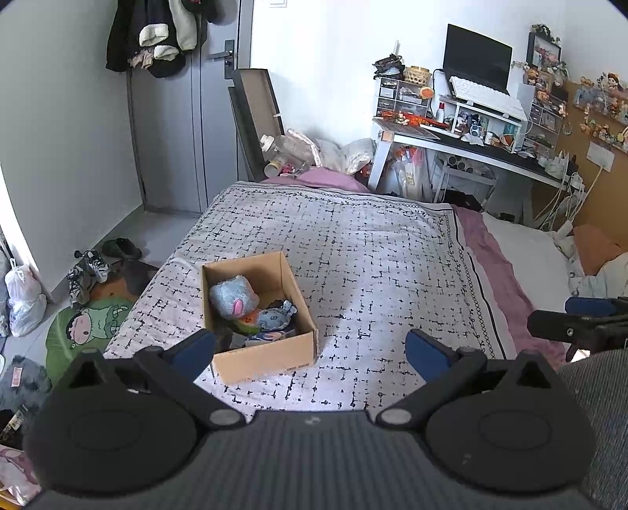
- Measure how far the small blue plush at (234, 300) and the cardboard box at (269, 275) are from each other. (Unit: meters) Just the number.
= 0.115
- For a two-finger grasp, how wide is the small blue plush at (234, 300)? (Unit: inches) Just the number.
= 2.8
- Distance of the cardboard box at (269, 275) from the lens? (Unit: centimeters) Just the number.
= 56.1
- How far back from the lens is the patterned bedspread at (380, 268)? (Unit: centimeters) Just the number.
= 65.4
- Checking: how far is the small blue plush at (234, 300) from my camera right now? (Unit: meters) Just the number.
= 0.461
